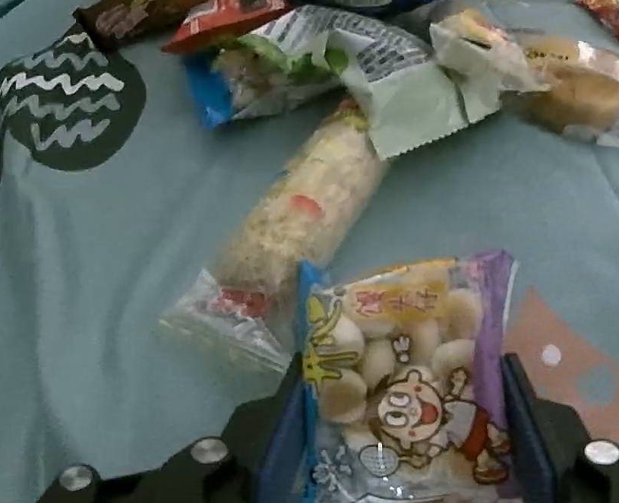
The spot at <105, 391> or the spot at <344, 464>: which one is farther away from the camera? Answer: The spot at <105, 391>.
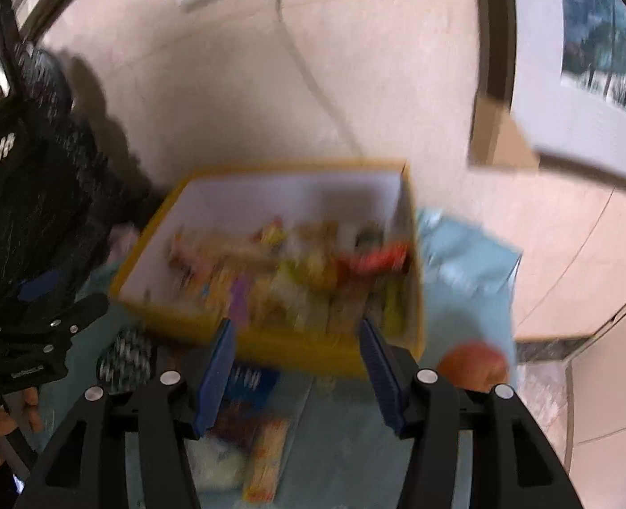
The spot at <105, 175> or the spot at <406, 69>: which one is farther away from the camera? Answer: The spot at <105, 175>.
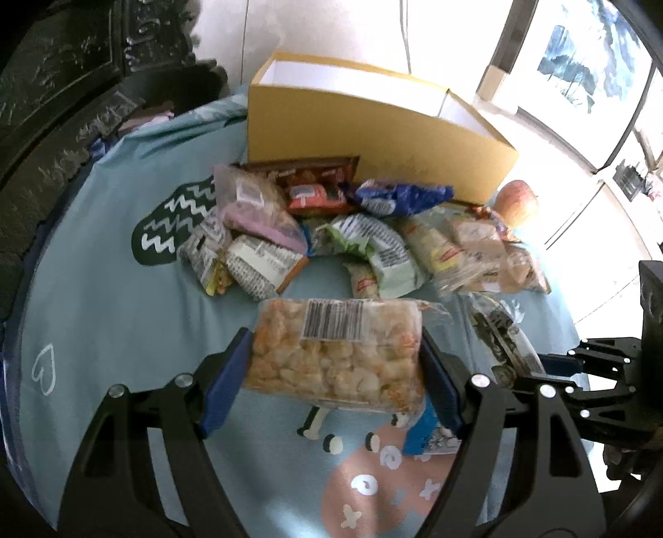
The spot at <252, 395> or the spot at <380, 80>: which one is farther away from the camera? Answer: The spot at <380, 80>.
